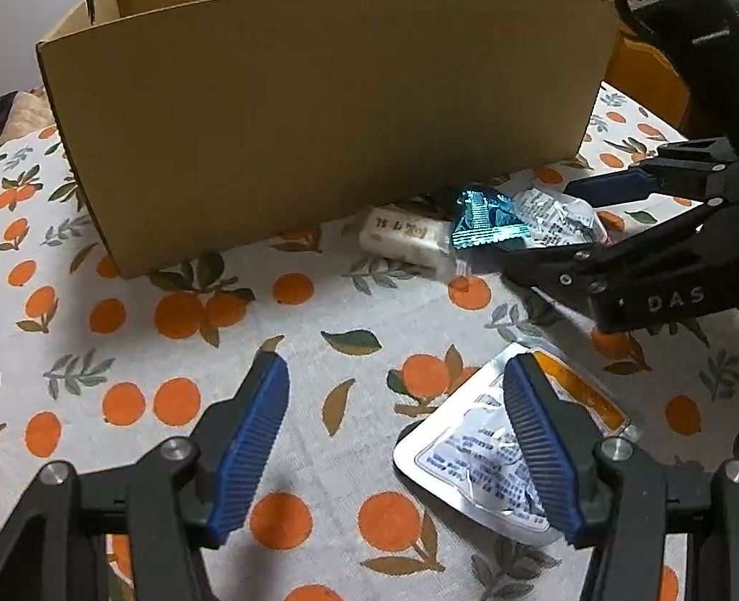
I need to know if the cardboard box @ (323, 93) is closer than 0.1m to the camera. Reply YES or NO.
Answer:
NO.
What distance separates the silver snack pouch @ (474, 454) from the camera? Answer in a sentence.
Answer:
As far as I can tell, the silver snack pouch @ (474, 454) is 0.142m from the camera.
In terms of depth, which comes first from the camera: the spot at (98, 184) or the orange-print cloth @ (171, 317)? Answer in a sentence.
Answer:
Looking at the spot at (98, 184) and the orange-print cloth @ (171, 317), what sits nearer the lens is the spot at (98, 184).
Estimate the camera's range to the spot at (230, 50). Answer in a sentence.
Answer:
The spot at (230, 50) has a depth from the camera of 0.136m.
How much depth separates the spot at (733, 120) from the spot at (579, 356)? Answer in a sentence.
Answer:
The additional distance from the camera to the spot at (579, 356), beyond the spot at (733, 120), is 0.086m.
